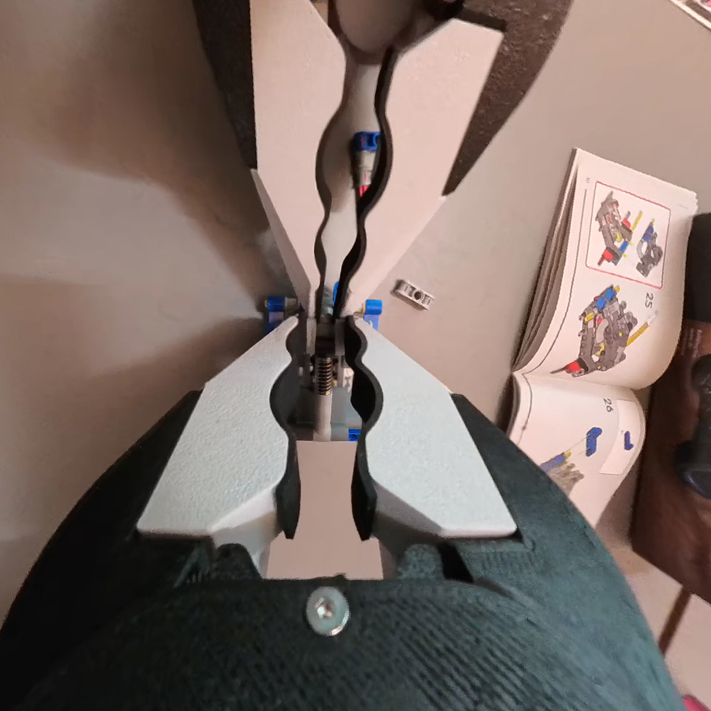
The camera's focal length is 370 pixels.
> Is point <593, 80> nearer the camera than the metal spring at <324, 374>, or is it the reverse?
The metal spring at <324, 374>
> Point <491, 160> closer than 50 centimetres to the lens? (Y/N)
Y
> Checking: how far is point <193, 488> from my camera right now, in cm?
Approx. 6.8 centimetres
